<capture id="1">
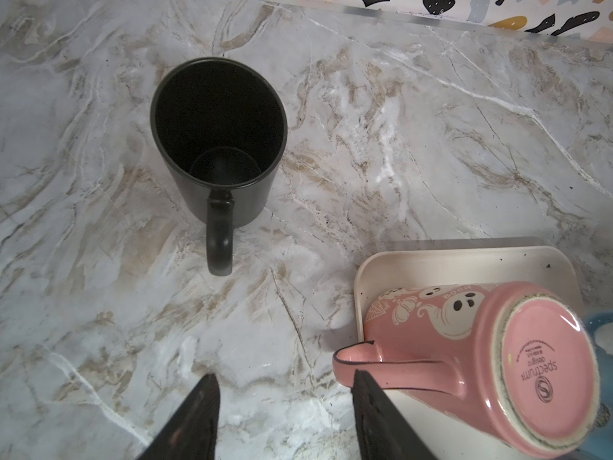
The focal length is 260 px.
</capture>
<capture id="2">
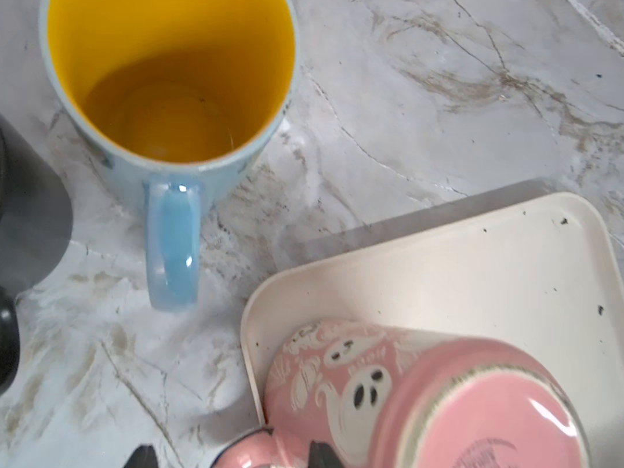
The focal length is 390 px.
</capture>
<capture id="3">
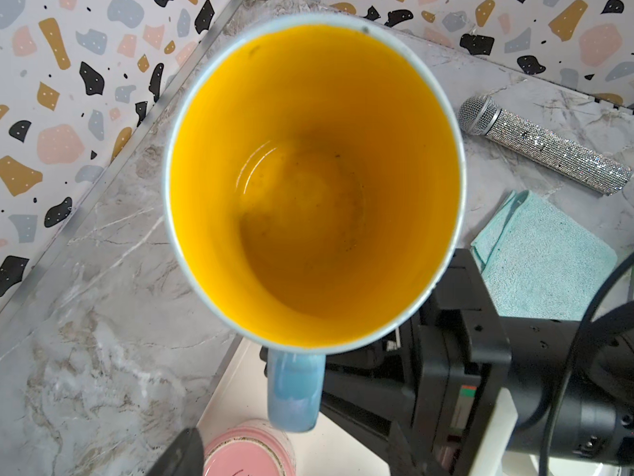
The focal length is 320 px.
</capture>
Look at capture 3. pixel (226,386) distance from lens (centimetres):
36.4
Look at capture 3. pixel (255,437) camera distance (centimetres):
25.0
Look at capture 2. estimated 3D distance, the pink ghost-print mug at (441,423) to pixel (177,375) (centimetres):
14.6
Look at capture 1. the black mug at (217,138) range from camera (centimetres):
23.1
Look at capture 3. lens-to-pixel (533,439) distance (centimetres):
13.2
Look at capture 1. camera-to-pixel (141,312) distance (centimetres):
20.2
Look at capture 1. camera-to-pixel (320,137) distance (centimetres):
28.4
